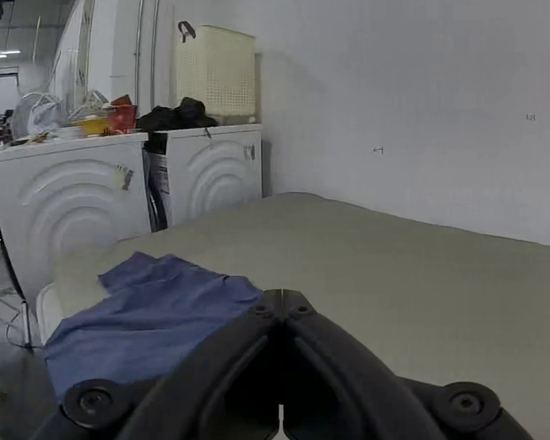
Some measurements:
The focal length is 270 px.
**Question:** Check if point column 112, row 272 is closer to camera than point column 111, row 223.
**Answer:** yep

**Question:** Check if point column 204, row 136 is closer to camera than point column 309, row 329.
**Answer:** nope

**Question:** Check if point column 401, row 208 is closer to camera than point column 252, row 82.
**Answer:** yep

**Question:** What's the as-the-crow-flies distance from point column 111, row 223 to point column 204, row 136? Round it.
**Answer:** 0.51 metres

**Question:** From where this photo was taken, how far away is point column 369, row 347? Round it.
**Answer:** 0.44 metres

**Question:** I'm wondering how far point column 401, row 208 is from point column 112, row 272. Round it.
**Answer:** 1.10 metres

